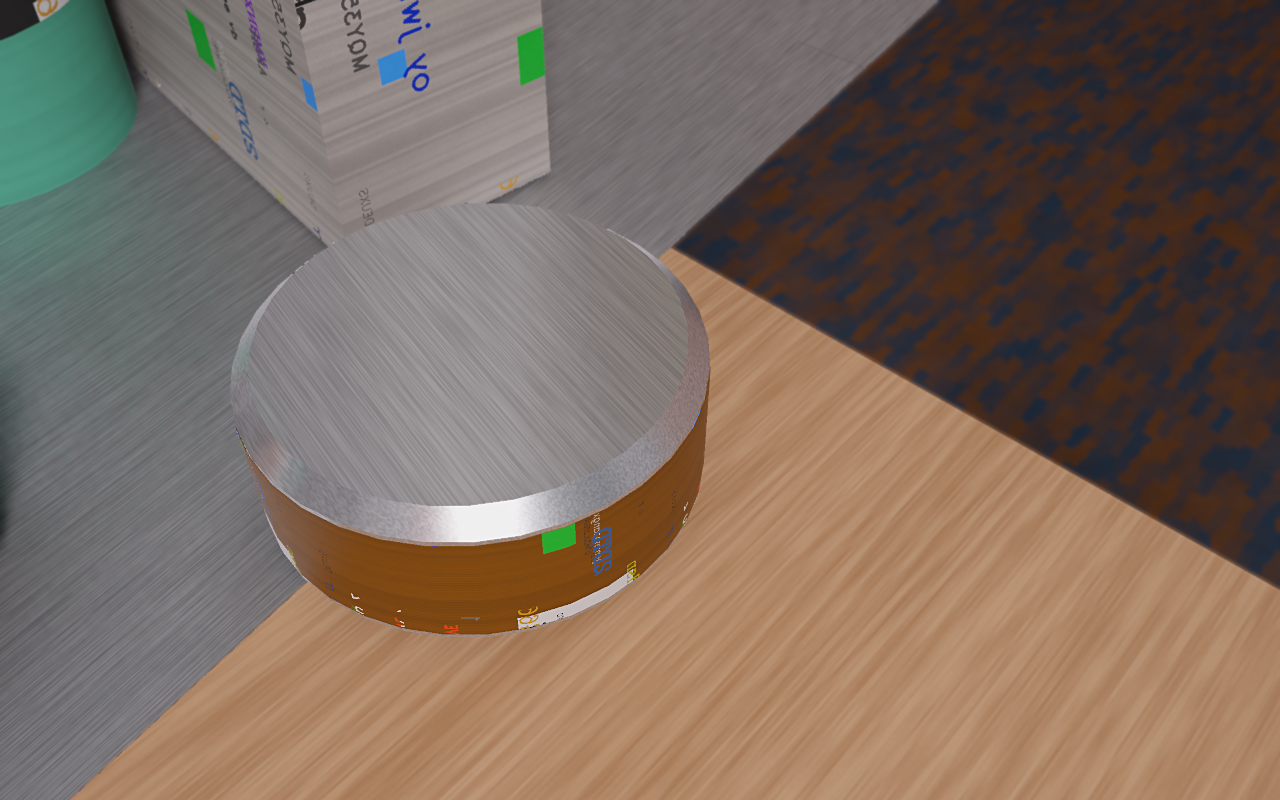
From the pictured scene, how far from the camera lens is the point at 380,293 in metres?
0.22

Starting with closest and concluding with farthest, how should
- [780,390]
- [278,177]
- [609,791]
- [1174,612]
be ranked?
[609,791], [1174,612], [780,390], [278,177]

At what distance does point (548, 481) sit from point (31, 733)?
95mm

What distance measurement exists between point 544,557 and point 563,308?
0.05 metres

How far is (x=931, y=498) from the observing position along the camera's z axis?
0.23m

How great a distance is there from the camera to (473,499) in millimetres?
187

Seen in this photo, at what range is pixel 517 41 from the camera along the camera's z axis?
272 mm

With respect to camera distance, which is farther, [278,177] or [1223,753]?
[278,177]

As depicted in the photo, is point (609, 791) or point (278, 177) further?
point (278, 177)

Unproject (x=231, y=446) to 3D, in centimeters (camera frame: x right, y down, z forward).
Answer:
(-8.2, 0.9, 24.0)

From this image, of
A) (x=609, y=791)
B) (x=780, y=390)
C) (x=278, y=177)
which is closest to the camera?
(x=609, y=791)

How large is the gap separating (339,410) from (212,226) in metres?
0.11

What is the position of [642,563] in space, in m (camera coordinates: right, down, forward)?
(0.000, 0.029, 0.211)

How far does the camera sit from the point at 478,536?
186 millimetres

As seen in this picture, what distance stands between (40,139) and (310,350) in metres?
0.13

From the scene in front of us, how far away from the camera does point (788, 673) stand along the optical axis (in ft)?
0.68

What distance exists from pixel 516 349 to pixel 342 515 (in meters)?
0.04

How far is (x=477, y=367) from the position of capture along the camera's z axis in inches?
8.14

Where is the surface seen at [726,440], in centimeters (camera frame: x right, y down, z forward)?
(1.8, 0.8, 24.3)

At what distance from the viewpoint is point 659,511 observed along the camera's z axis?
0.21 metres

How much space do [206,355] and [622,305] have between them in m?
0.10

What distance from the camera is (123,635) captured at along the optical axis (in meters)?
0.21
